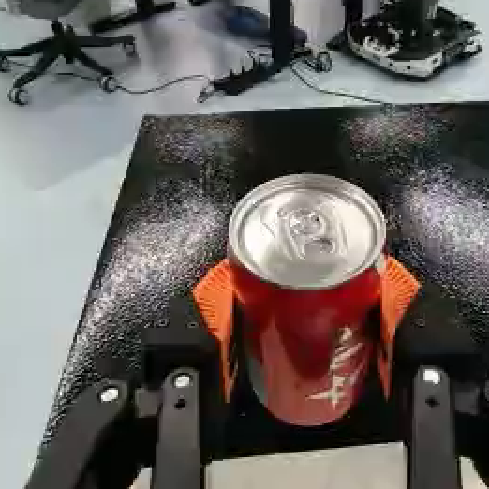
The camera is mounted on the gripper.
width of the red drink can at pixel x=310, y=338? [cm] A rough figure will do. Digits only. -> 5
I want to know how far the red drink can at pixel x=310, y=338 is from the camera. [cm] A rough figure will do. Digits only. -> 16
